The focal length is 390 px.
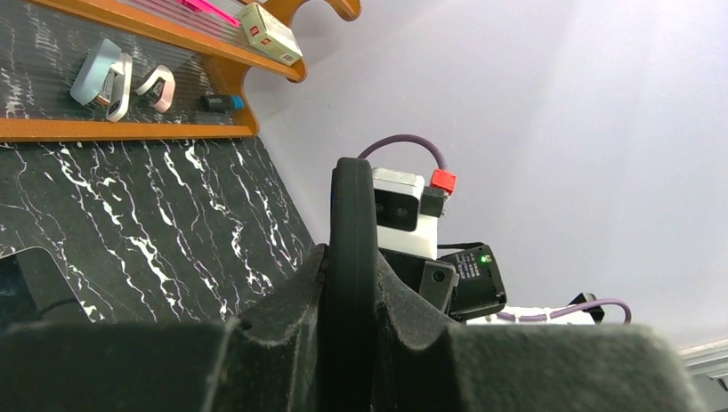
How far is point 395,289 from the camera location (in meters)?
0.099

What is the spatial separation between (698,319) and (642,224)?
208mm

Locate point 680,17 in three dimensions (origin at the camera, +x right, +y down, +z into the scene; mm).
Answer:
(503, -300, 620)

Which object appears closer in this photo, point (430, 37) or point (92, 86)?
point (92, 86)

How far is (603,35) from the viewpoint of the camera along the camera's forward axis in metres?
0.650

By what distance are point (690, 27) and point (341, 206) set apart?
783mm

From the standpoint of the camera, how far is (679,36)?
0.625 m

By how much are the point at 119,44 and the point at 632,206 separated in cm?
87.4

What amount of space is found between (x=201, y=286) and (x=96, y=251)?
134 millimetres

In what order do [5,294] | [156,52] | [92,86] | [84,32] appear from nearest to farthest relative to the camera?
[5,294], [92,86], [84,32], [156,52]

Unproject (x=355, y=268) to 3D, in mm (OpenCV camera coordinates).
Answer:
(-2, 16, 99)

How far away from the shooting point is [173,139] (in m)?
0.529

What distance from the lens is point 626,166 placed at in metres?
0.685

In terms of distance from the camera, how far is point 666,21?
2.052ft

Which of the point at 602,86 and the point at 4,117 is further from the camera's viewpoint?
the point at 602,86

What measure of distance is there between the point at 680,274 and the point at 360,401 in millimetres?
848

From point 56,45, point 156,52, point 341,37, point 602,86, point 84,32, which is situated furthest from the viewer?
point 341,37

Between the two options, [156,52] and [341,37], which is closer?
[156,52]

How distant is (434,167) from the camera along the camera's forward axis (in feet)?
2.505

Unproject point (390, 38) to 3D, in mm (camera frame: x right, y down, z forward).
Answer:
(50, -318, 732)

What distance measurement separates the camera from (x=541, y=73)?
685mm

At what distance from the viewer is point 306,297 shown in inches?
3.64

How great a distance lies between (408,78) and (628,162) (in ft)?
1.375
